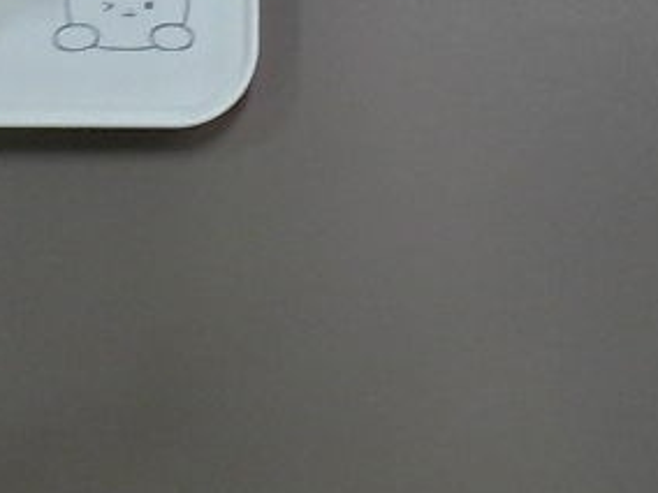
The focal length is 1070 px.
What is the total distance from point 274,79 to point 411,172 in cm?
7.1

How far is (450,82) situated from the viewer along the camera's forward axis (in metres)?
0.454

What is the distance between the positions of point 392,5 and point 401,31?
0.012 meters

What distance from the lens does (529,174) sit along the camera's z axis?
448mm

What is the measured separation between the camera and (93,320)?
45.3cm

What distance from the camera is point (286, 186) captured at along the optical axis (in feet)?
1.489

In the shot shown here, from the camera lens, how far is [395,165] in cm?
45.2

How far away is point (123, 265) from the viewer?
1.490 ft

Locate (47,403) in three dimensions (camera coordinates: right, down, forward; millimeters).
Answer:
(-117, 66, 450)

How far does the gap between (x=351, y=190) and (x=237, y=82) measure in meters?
0.066

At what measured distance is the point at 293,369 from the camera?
446 millimetres

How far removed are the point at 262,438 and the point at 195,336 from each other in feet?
0.167

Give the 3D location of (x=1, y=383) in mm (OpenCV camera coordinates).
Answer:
(-137, 57, 452)

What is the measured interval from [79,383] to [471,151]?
0.191m

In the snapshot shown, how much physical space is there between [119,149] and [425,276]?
0.462ft

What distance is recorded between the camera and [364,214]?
0.451 meters

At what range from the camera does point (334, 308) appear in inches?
17.61

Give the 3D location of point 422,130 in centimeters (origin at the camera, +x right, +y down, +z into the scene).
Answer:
(4.0, -4.9, 45.3)
